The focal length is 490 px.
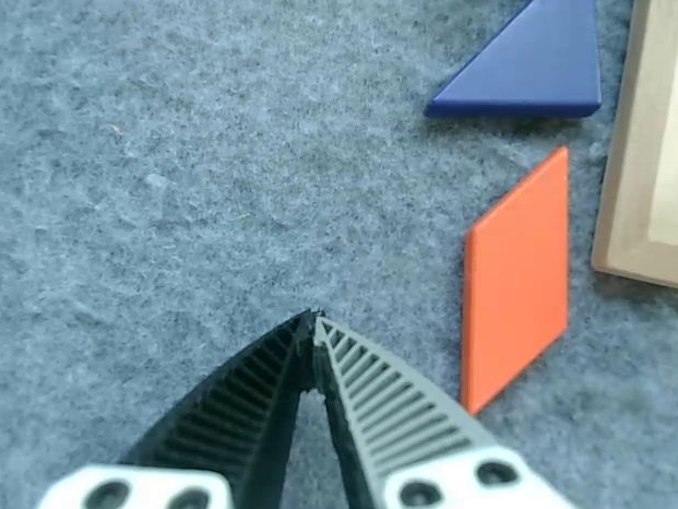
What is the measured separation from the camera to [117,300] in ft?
0.441

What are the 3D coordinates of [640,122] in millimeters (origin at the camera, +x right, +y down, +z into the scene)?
(80, -35, 131)

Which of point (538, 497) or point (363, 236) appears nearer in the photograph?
point (538, 497)

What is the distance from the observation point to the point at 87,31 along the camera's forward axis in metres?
0.141

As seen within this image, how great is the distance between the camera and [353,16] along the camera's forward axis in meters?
0.142

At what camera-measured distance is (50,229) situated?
0.136m

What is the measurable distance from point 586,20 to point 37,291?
165 mm

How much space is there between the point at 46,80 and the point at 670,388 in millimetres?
192

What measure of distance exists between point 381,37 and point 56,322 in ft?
0.392

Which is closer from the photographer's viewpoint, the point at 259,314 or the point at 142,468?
the point at 142,468

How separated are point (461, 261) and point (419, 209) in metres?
0.018

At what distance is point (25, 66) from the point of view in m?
0.140

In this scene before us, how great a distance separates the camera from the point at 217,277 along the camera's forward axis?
0.135 meters

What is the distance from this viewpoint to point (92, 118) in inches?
5.47

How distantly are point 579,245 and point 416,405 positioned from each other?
0.075 meters

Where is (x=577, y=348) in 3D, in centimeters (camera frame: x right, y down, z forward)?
(6.4, 2.6, 13.4)

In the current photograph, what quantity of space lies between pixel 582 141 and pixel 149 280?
0.126 m

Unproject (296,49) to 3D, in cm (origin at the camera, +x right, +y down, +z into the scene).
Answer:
(-1.2, -5.8, 14.1)

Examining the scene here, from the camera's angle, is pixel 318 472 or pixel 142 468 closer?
pixel 142 468

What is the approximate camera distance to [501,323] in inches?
4.96

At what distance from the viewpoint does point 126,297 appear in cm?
13.4
